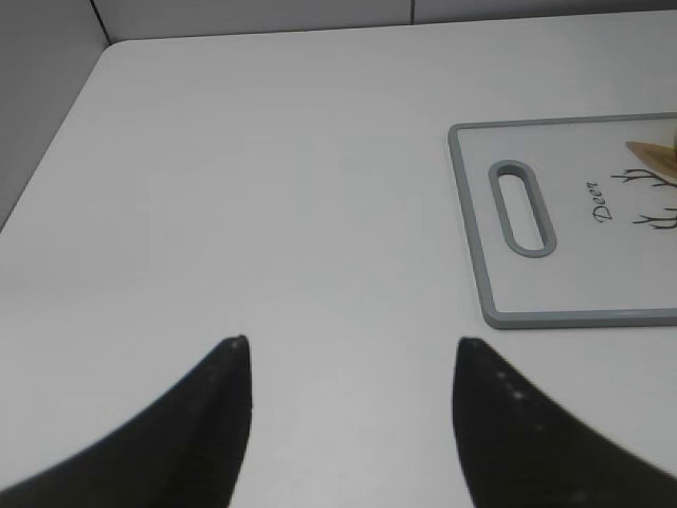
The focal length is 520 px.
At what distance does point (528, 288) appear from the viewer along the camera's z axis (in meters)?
0.395

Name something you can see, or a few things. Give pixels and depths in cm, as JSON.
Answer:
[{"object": "board", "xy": [471, 229], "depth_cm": 43.5}]

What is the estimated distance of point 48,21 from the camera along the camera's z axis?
1.839 ft

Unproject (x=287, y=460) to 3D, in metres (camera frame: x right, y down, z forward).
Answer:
(-0.035, 0.143, 0.334)

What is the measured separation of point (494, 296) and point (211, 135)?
0.334 metres

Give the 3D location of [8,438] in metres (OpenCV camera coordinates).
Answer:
(-0.227, 0.137, 0.357)

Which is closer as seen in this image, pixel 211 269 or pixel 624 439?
pixel 624 439

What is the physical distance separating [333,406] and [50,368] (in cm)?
21.4

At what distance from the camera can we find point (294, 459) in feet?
1.097

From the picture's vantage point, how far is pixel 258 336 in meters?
0.393

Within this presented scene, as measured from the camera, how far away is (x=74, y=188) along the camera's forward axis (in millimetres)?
511

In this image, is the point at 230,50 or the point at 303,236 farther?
the point at 230,50

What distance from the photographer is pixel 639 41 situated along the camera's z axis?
0.598m

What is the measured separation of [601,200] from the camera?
1.461 feet

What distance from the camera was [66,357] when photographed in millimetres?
394

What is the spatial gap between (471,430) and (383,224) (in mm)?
353

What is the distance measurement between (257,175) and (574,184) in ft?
0.954
